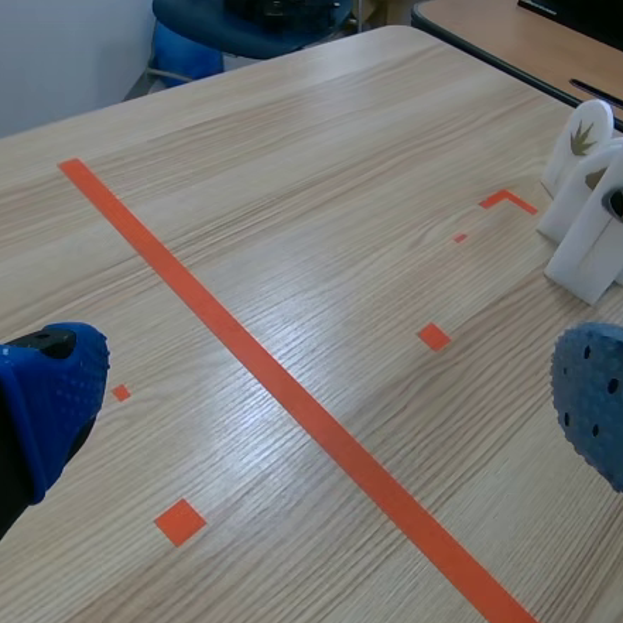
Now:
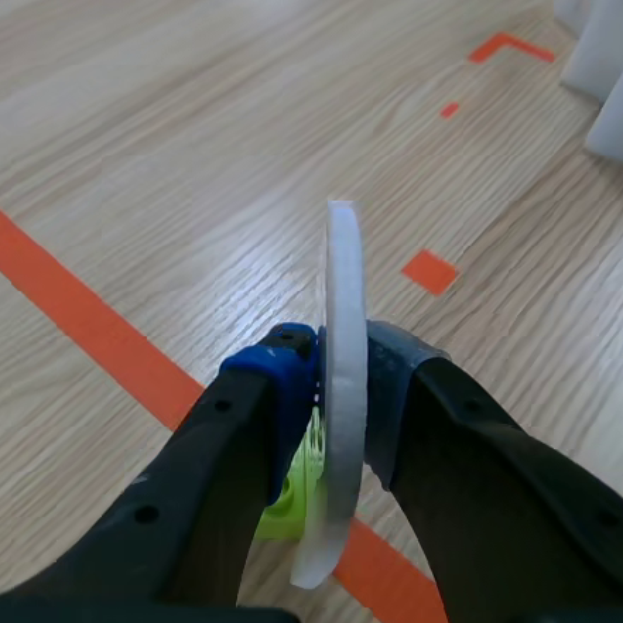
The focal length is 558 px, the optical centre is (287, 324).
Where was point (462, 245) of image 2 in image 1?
[456, 323]
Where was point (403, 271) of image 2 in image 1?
[417, 334]
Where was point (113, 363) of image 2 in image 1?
[245, 360]
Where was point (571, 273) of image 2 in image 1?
[520, 350]
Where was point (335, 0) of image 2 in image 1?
[395, 151]
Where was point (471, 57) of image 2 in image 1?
[481, 204]
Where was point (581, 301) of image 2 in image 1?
[523, 367]
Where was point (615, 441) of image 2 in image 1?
[527, 446]
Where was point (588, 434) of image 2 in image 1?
[513, 439]
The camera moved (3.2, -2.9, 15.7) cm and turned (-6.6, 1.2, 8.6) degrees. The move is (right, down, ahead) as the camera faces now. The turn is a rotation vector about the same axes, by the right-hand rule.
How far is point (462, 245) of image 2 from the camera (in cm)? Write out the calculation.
In image 1: (456, 323)
Lens distortion: small
With the camera's turn undone = (456, 323) rotated by (6.6, -1.2, -8.6) degrees = (438, 234)
Parallax in x = 438 - 462 = -24 px
Pixels from centre = 438 - 287 = 151 px
Depth = (focal length * move right - pixels from centre * move ahead) / parallax = (558 * 3.2 - 151 * 15.7) / (-24) = (1785.6 - 2370.7) / (-24) = -585.1 / (-24) = 24.4 cm
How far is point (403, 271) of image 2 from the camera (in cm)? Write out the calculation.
In image 1: (417, 334)
Lens distortion: small
With the camera's turn undone = (417, 334) rotated by (6.6, -1.2, -8.6) degrees = (401, 251)
Parallax in y = 251 - 271 = -20 px
Pixels from centre = 251 - 324 = -73 px
Depth = (focal length * move down - pixels from centre * move ahead) / parallax = (558 * (-2.9) - (-73) * 15.7) / (-20) = (-1618.2 - (-1146.1)) / (-20) = -472.1 / (-20) = 23.6 cm
